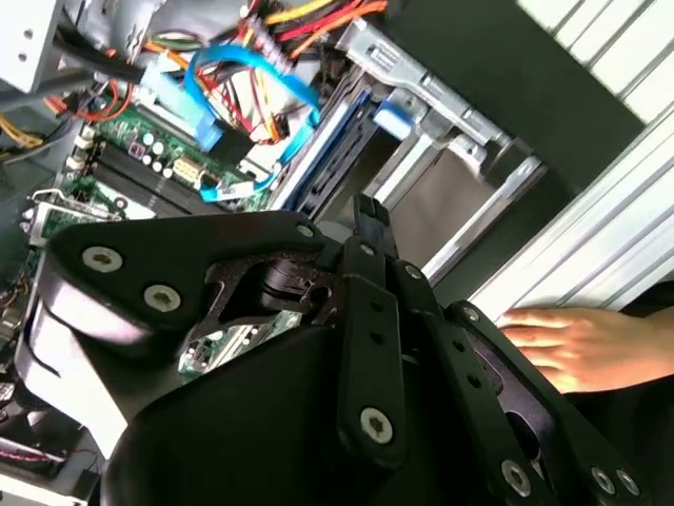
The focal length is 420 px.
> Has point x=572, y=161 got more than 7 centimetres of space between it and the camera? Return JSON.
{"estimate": true}
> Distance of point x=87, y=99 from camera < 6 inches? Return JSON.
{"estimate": false}
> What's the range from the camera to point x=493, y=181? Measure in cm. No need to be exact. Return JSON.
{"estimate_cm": 18}
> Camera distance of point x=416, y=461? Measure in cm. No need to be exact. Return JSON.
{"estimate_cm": 7}
